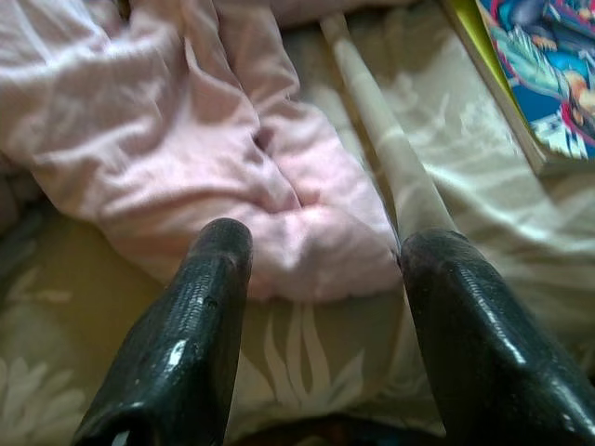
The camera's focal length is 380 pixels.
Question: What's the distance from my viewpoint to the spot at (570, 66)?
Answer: roughly 27.3 centimetres

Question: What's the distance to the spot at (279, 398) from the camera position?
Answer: roughly 21.9 centimetres

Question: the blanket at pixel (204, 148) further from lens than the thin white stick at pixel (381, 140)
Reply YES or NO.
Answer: NO

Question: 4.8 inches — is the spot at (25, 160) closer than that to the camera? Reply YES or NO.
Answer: NO

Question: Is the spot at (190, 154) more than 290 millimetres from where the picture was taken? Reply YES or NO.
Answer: NO

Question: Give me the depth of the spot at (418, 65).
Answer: roughly 30.0 centimetres

